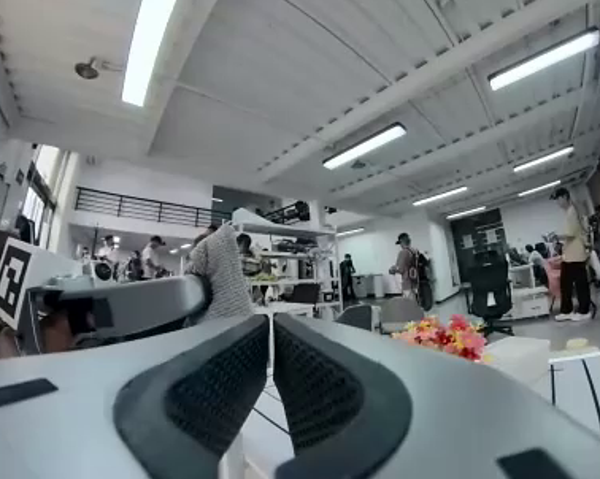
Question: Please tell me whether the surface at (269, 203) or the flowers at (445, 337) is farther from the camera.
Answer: the surface at (269, 203)

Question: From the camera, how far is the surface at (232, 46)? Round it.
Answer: roughly 159 centimetres

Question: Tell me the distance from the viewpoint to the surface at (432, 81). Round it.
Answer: roughly 191 centimetres

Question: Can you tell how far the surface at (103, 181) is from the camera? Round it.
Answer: roughly 509 centimetres

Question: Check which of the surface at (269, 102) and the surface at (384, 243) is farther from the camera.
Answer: the surface at (384, 243)

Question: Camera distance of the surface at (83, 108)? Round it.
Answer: roughly 190 centimetres

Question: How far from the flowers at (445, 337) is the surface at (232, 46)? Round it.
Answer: roughly 232 centimetres

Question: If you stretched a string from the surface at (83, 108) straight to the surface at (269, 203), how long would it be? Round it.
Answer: roughly 478 centimetres

